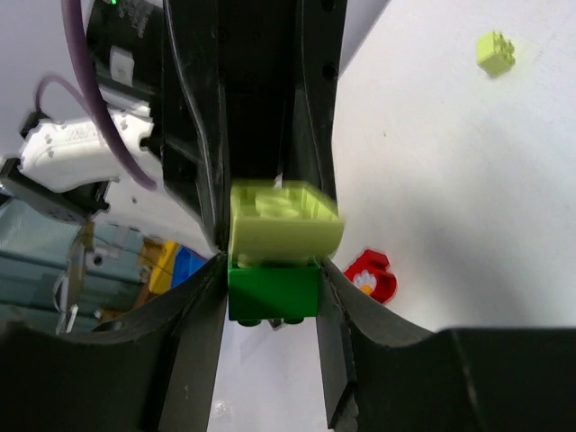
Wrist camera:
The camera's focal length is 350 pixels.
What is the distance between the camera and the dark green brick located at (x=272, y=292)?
From the viewpoint of this photo, the dark green brick located at (x=272, y=292) is 11.8 cm away.
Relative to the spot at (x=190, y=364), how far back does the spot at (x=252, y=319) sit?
The spot at (x=252, y=319) is more remote from the camera than the spot at (x=190, y=364) by 4.0 cm.
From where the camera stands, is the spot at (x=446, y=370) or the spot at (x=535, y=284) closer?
Comparing how far the spot at (x=446, y=370) and the spot at (x=535, y=284) are from the camera, the nearer is the spot at (x=446, y=370).
